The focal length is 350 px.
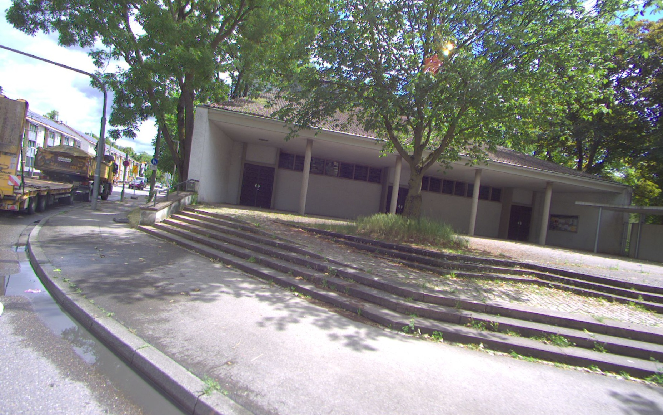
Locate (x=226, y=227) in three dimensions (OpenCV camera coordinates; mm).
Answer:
(-3047, 552, 10217)

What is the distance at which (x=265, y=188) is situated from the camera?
69.1ft

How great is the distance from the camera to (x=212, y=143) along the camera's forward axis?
1652 cm

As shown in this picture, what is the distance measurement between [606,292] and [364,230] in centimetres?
586

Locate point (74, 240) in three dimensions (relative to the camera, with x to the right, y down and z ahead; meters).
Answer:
(-5.76, 0.73, 7.92)

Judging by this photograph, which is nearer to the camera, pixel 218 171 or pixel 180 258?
pixel 180 258

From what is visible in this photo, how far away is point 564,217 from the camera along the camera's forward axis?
937 inches

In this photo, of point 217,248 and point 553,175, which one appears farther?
point 553,175

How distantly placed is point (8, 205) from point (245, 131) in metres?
9.28

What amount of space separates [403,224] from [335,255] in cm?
321

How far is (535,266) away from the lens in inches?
312

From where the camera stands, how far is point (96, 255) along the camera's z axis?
6674 mm

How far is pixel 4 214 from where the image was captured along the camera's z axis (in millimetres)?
11543

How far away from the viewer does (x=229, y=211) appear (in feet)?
46.1

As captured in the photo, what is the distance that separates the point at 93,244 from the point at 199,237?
7.51 ft

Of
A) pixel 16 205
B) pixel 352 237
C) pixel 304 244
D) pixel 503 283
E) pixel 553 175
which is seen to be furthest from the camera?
pixel 553 175

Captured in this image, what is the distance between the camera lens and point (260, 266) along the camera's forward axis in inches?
272

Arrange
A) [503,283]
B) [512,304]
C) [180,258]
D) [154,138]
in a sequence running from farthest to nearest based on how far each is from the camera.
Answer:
[154,138]
[180,258]
[503,283]
[512,304]

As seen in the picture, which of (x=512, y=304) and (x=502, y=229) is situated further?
(x=502, y=229)

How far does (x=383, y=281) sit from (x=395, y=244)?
2969 millimetres

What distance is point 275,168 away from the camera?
2110cm

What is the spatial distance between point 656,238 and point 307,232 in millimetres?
20193

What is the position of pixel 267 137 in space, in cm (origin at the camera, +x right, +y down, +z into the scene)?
(-322, -340, 1786)
